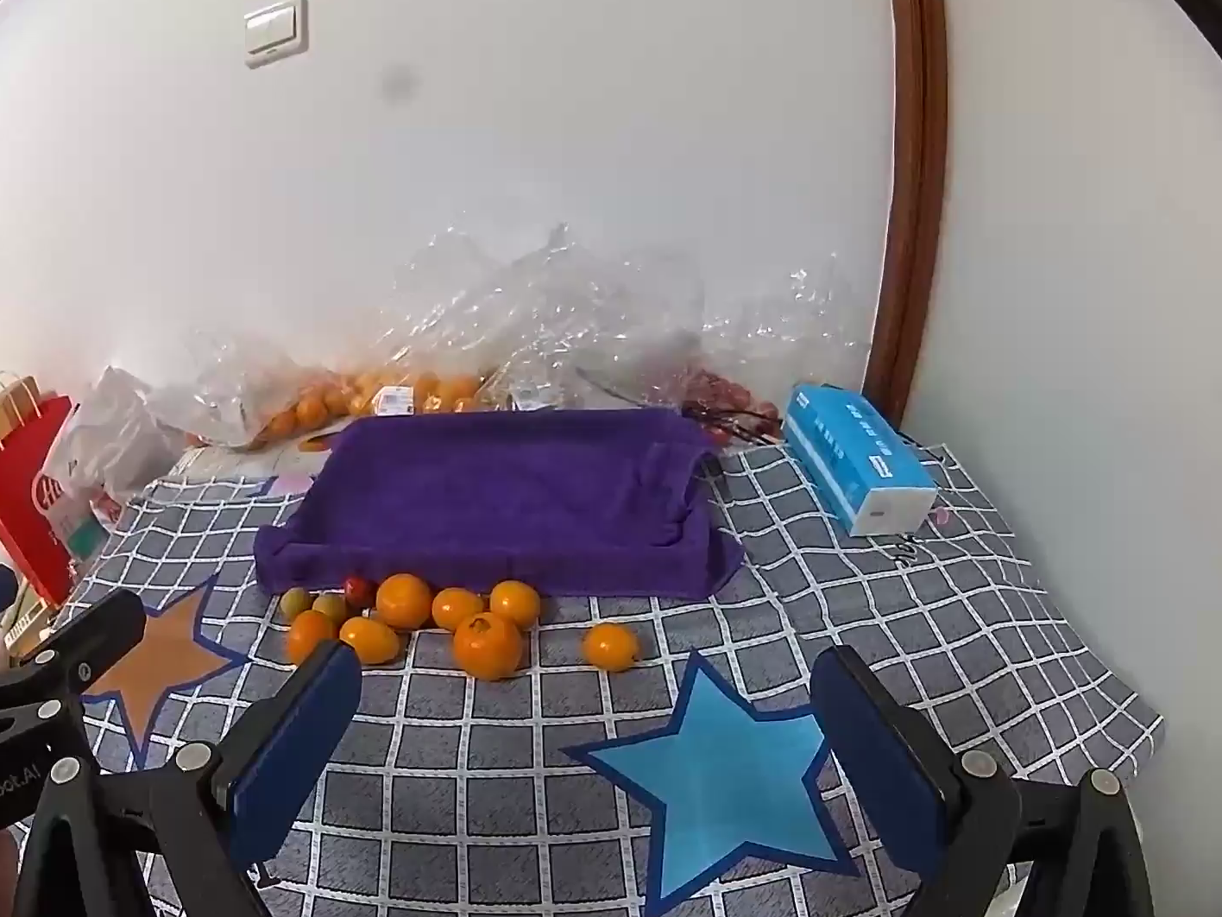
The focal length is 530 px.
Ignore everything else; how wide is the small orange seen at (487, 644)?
About 42 mm, judging by the image.
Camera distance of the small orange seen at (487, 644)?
About 308 mm from the camera.
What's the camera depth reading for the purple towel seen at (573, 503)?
That's 458 mm.
